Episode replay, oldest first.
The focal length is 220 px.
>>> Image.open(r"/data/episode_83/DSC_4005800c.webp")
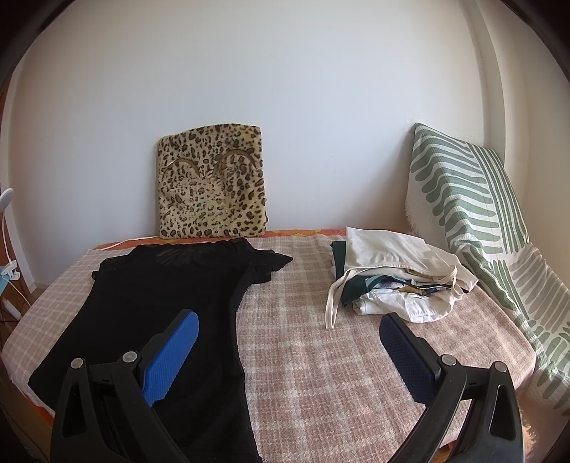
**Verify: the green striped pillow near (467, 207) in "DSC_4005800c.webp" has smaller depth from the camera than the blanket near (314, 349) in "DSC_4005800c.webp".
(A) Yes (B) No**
B

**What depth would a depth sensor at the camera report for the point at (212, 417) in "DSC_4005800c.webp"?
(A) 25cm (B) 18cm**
B

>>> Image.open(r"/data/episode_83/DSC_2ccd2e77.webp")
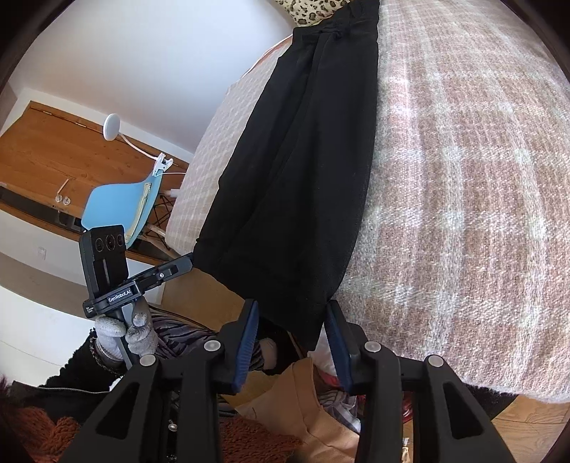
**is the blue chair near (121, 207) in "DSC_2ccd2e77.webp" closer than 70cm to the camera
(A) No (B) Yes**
A

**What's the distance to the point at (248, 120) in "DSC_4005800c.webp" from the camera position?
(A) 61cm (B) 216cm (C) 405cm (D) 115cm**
A

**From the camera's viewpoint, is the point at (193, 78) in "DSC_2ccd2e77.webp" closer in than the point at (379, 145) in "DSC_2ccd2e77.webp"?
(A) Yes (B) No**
B

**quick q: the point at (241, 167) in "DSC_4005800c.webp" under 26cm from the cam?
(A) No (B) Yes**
A

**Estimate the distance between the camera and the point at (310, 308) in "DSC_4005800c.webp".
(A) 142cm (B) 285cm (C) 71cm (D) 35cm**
D

